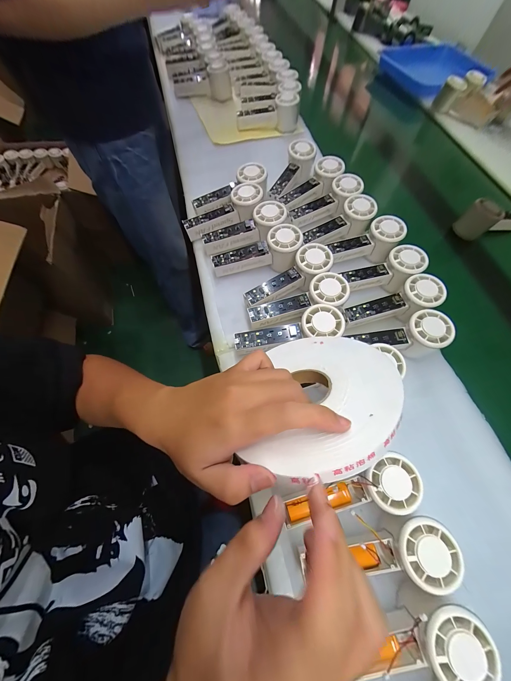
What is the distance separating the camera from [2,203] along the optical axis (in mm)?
885

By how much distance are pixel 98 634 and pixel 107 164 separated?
30.19 inches

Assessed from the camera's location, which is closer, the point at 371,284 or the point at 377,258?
the point at 371,284

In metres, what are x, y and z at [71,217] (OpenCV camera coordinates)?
(-0.719, -0.482, 0.948)

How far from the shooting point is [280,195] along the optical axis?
0.475 metres

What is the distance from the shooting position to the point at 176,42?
2.404ft

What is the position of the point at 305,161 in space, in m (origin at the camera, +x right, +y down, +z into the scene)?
(0.103, -0.368, 0.497)

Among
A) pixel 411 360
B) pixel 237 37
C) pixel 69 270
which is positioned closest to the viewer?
pixel 411 360

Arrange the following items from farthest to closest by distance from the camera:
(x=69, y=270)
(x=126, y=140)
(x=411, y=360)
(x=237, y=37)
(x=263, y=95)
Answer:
1. (x=69, y=270)
2. (x=237, y=37)
3. (x=263, y=95)
4. (x=126, y=140)
5. (x=411, y=360)

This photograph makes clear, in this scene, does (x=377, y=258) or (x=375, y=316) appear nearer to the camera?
(x=375, y=316)

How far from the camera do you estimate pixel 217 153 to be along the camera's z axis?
23.10 inches

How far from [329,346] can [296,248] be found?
20.8cm

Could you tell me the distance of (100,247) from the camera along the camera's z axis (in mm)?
1159

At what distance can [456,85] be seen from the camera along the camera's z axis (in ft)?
2.224

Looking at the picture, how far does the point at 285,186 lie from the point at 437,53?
1.067 m

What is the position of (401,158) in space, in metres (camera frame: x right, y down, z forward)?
(0.891, -1.109, 1.476)

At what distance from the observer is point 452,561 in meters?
0.228

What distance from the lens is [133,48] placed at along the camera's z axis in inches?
17.01

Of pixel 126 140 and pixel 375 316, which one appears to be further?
pixel 126 140

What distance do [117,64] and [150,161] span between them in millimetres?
168

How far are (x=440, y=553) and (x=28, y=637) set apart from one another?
0.357 m

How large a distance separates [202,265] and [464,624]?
0.524 metres

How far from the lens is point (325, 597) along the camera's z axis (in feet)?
0.329
